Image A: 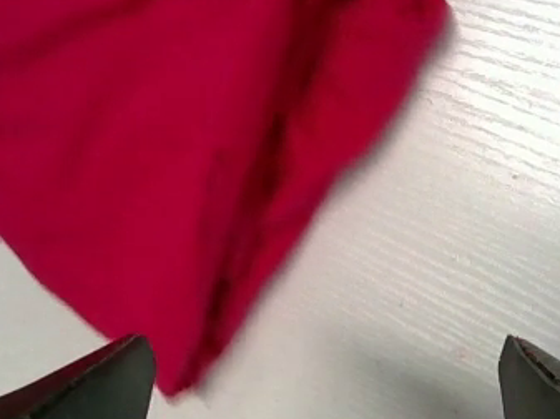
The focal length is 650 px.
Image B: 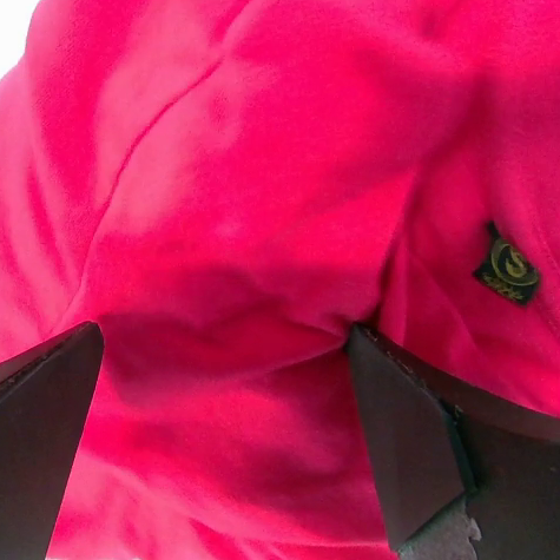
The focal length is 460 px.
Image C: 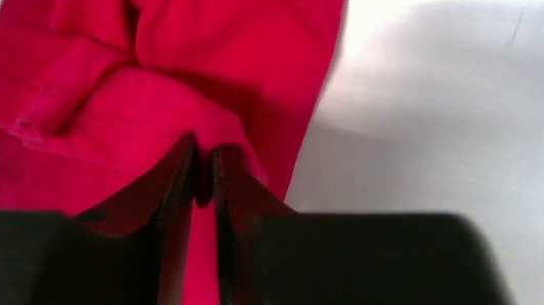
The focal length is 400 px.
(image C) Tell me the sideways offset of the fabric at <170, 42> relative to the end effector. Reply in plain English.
Measured sideways from the fingers, the position of the fabric at <170, 42> is 1.8 cm to the left.
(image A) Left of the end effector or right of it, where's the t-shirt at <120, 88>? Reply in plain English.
To line up with the t-shirt at <120, 88>, the gripper must shift left.
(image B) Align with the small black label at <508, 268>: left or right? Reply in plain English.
With respect to the fingers, the small black label at <508, 268> is located on the right.
